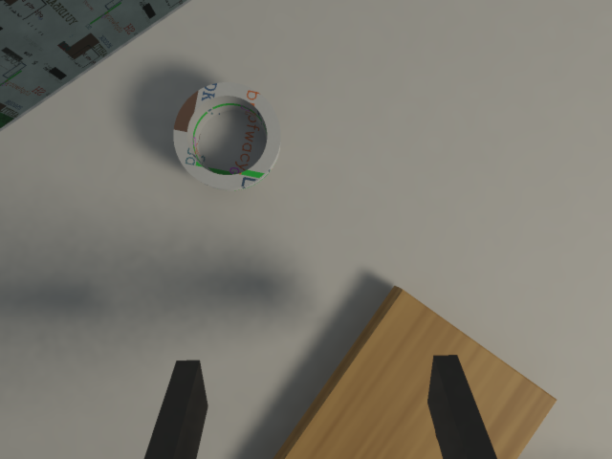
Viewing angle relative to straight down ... 2 degrees
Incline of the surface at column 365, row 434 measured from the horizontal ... 0 degrees
